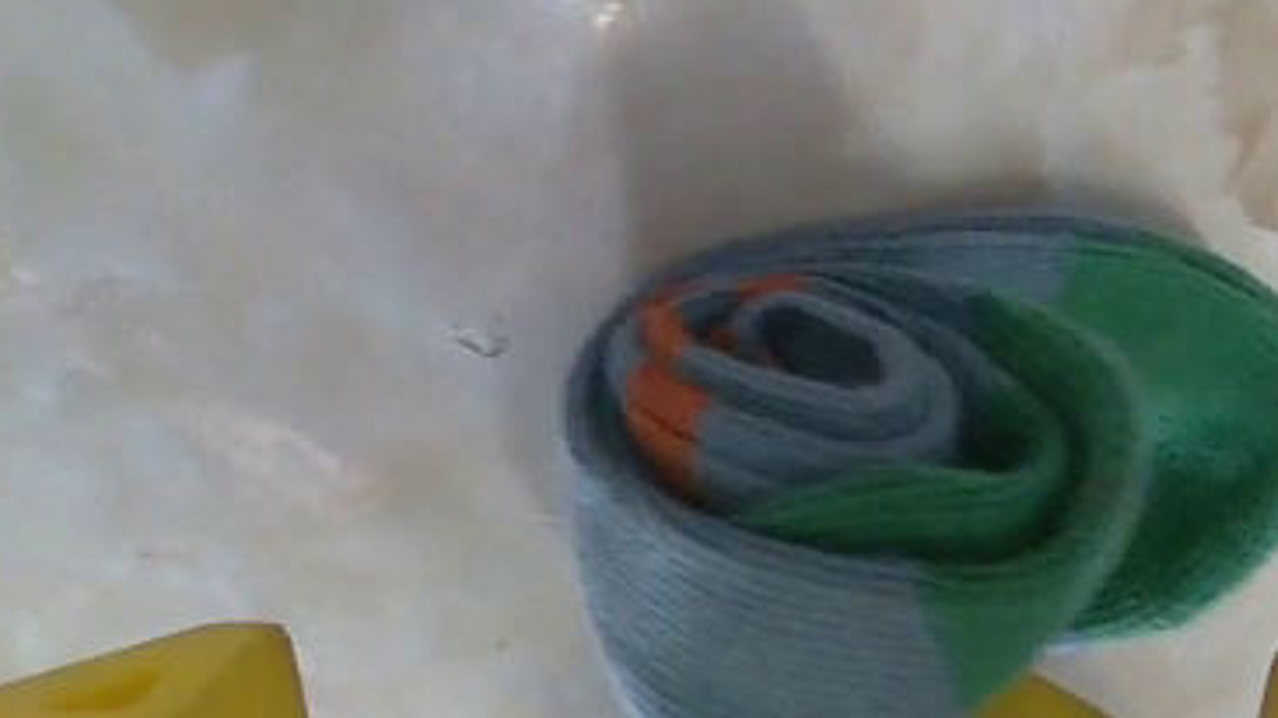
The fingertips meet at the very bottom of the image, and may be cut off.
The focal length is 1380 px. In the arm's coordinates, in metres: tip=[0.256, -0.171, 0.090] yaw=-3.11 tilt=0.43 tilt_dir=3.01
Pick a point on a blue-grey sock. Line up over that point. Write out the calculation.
Blue-grey sock: pixel (880, 453)
Spot straight below the gripper: (495, 190)
Offset right in the image ≈ 0.027 m
Offset up in the image ≈ -0.015 m
Image right, in the arm's axes = (cos(yaw), sin(yaw)) = (cos(-3.11), sin(-3.11)) = (-1.000, -0.032)
Image up, in the arm's axes = (-sin(yaw), cos(yaw)) = (0.032, -1.000)
Move = offset right · image right + offset up · image up = 0.027 · (-1.000, -0.032) + (-0.015) · (0.032, -1.000) = (-0.027, 0.014) m
Goal = tip + move = (0.256, -0.171) + (-0.027, 0.014) = (0.229, -0.157) m
Distance to move = √((-0.027)² + 0.014²) = 0.030 m
Lined up before moving (within 0.02 m)? 0.030 ≥ 0.02, so no
